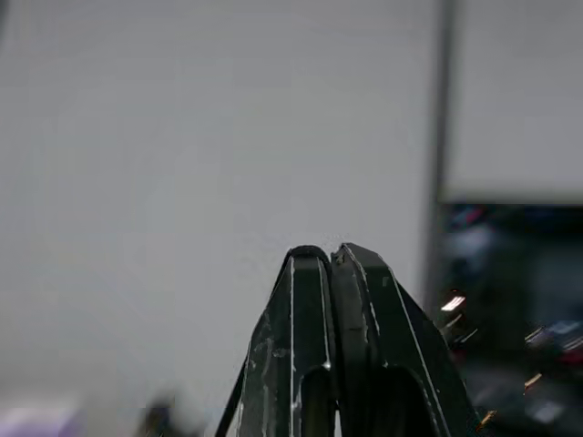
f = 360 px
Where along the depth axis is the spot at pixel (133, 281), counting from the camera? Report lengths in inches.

31.8

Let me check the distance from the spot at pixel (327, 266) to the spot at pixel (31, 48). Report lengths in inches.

43.5

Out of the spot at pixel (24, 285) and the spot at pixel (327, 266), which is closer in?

spot at pixel (327, 266)

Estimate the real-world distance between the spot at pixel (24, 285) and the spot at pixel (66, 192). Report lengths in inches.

9.8

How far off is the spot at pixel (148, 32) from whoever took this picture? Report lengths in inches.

32.7

